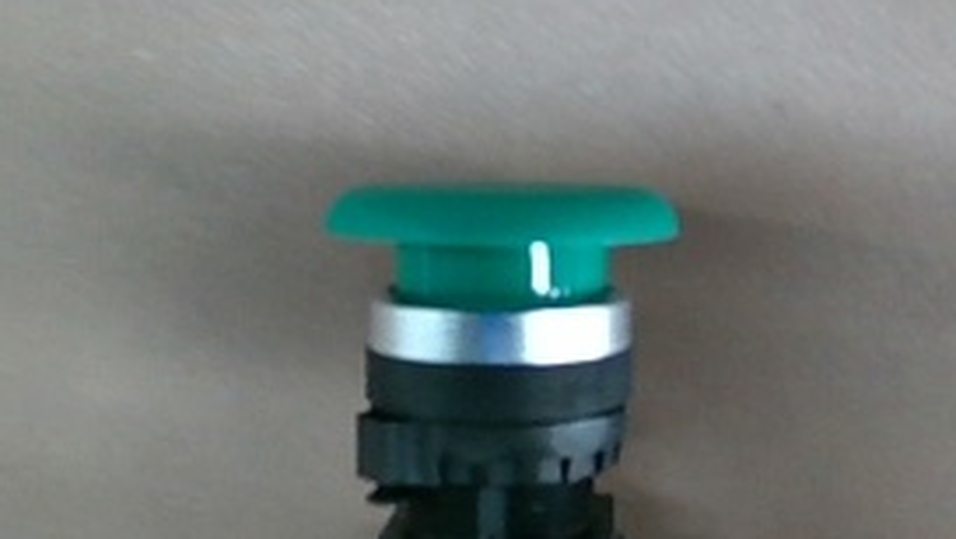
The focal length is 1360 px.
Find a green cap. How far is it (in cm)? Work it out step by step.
Location: (474, 246)
Edge pixels: (502, 187), (502, 309)
Apparent span = 309 - 187 = 122 px
Actual span ≈ 1.3 cm
Depth = focal length · actual span / apparent span = 1360 · 1.3 / 122 = 14.5 cm
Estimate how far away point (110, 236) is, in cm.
18.0
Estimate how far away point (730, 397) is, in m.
0.178
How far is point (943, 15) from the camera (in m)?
0.176
